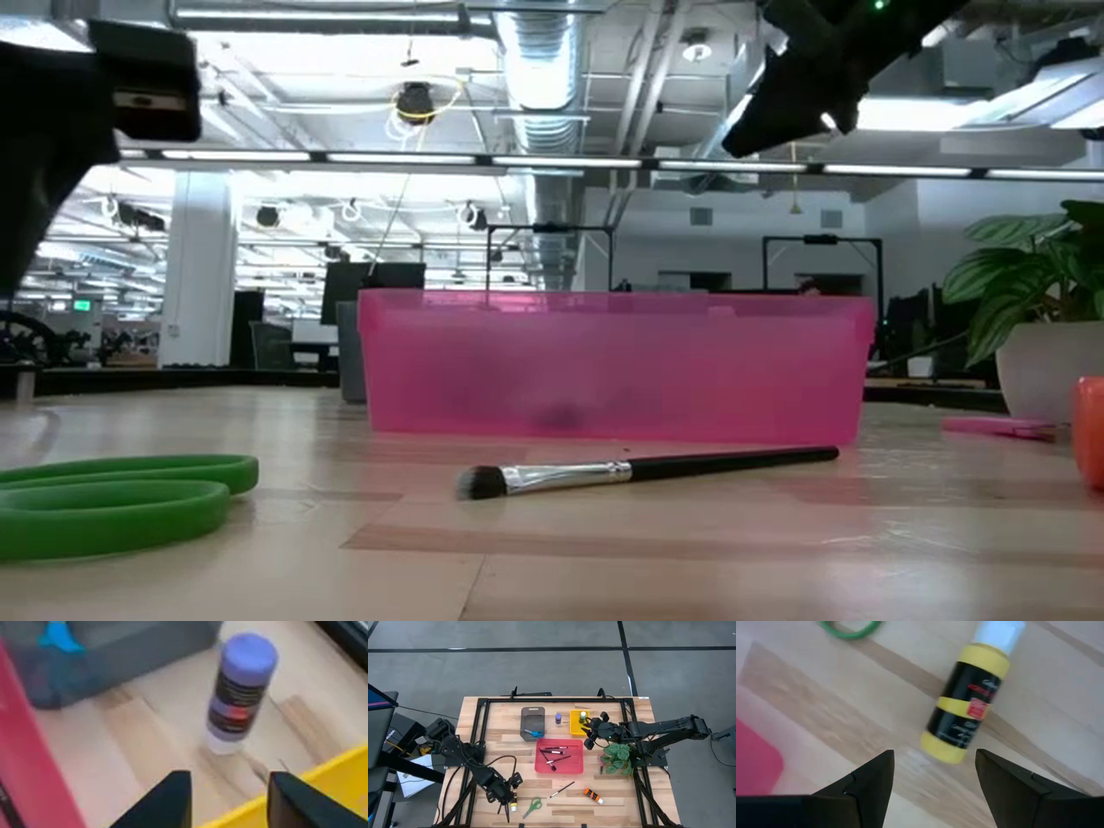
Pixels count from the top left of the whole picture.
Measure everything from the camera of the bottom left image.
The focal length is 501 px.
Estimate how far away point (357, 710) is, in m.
0.41
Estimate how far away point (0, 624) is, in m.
0.42
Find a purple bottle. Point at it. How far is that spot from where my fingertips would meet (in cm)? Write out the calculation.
Where the fingertips would meet: pixel (232, 791), depth ≈ 10.9 cm
Purple bottle: pixel (240, 692), depth ≈ 31.0 cm
Forward = object depth - fingertip depth = 31.0 - 10.9 = 20.1 cm
Right of the fingertips ≈ 2.4 cm
Down from the fingertips ≈ -2.7 cm
Straight-line distance = √(forward² + right² + down²) = √(20.1² + 2.4² + (-2.7)²) = 20.4 cm
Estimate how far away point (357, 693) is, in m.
0.42
